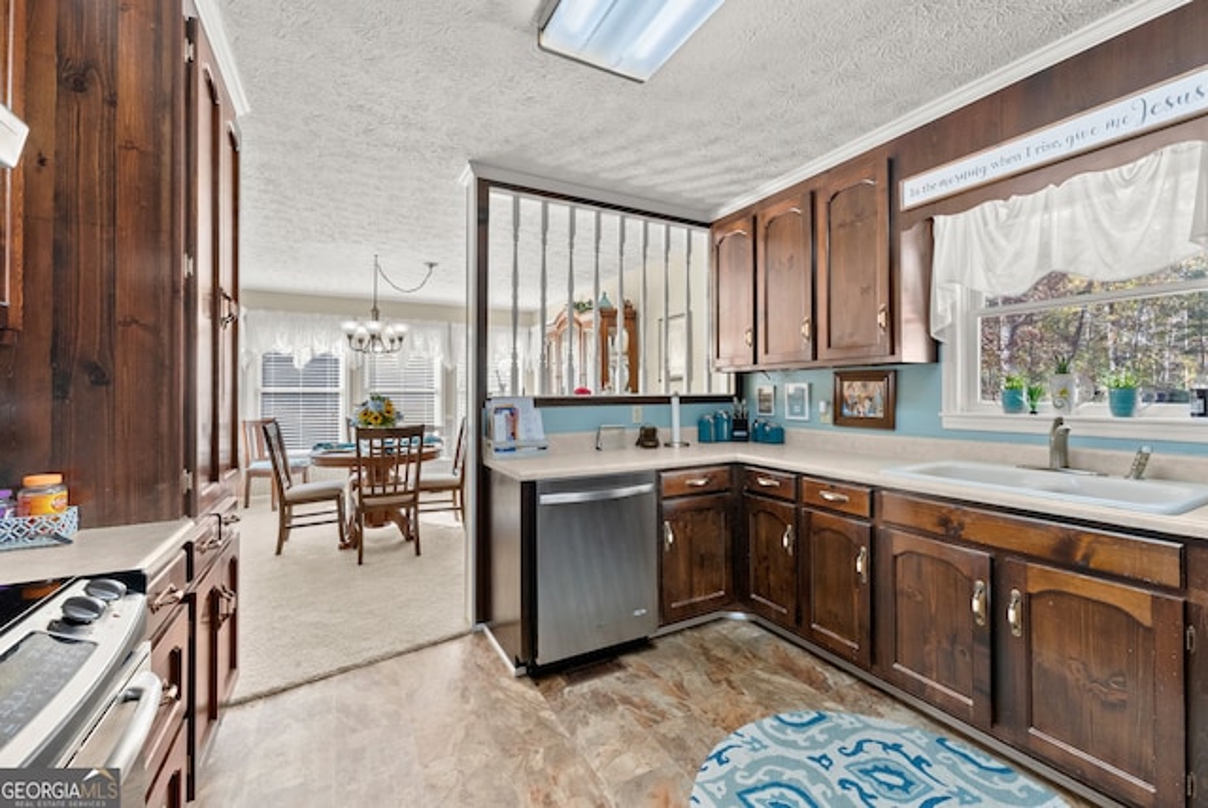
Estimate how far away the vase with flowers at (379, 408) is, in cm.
450.4
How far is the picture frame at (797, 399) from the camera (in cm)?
324.4
